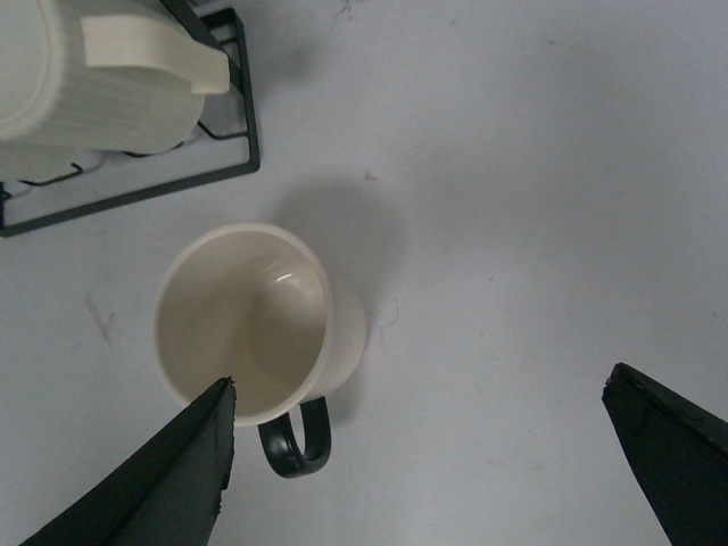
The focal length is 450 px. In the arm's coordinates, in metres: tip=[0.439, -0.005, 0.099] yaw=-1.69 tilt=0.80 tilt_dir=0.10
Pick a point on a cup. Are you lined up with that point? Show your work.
Cup: at (253, 324)
Spot straight below the gripper: (441, 389)
Offset right in the image ≈ -0.122 m
Offset up in the image ≈ 0.040 m
Image right, in the arm's axes = (cos(yaw), sin(yaw)) = (cos(-1.69), sin(-1.69)) = (-0.119, -0.993)
Image up, in the arm's axes = (-sin(yaw), cos(yaw)) = (0.993, -0.119)
Move = offset right * image right + offset up * image up = -0.122 * (-0.119, -0.993) + 0.040 * (0.993, -0.119) = (0.054, 0.116) m
New position = tip + move = (0.439, -0.005) + (0.054, 0.116) = (0.493, 0.111) m
Length of the move = sqrt(0.054^2 + 0.116^2) = 0.128 m
Lined up (within 0.02 m)? 0.128 >= 0.02, so no
